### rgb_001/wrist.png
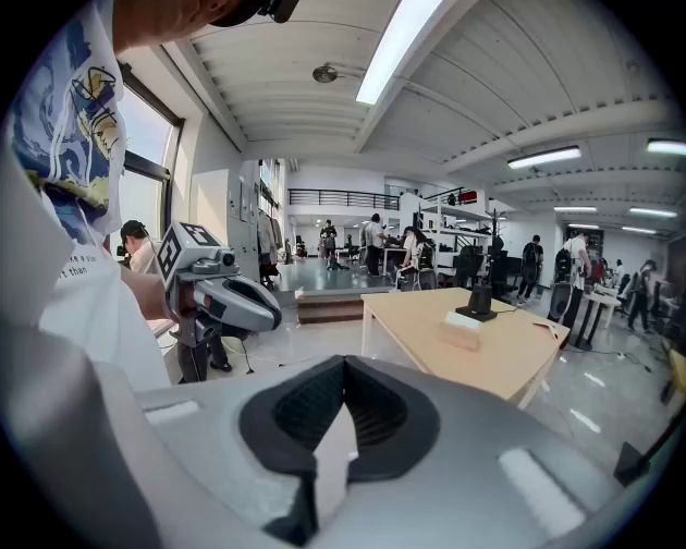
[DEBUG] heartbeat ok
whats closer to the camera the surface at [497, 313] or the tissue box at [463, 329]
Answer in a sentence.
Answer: Between the tissue box at [463, 329] and the surface at [497, 313], the nearer to the camera turns out to be the tissue box at [463, 329].
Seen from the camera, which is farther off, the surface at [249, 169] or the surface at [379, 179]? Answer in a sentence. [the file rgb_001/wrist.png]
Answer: Looking at the surface at [249, 169] and the surface at [379, 179], the one further back is the surface at [379, 179].
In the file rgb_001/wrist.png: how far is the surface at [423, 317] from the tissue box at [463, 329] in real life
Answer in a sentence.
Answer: The actual distance between the tissue box at [463, 329] and the surface at [423, 317] is close to 29.2 cm.
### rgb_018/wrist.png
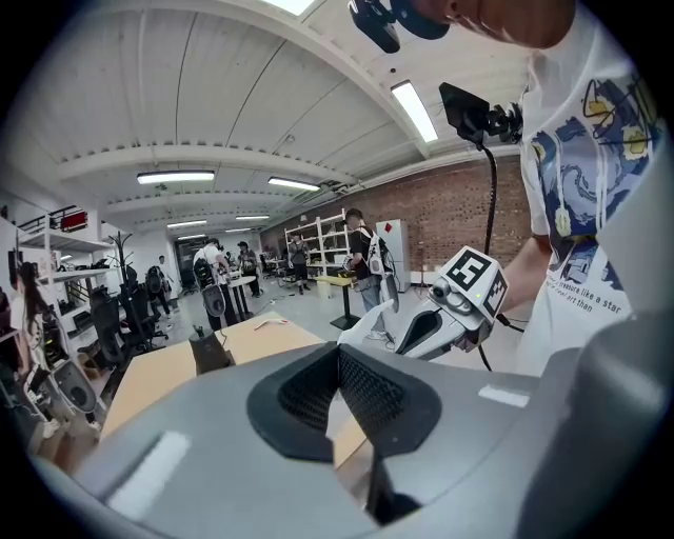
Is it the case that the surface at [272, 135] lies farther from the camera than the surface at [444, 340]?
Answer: yes
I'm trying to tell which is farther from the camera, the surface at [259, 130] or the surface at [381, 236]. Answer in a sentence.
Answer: Looking at the surface at [259, 130] and the surface at [381, 236], the one further back is the surface at [381, 236].
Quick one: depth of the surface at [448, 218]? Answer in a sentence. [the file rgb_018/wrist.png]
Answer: The depth at the surface at [448, 218] is 281.9 cm.
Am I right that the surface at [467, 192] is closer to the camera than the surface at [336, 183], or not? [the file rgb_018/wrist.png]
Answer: yes
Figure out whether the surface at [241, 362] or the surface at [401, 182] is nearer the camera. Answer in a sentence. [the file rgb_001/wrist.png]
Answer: Comparing the surface at [401, 182] with the surface at [241, 362], the nearer to the camera is the surface at [241, 362].
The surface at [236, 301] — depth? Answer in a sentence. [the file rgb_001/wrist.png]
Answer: The surface at [236, 301] appears at a camera distance of 15.9 cm.
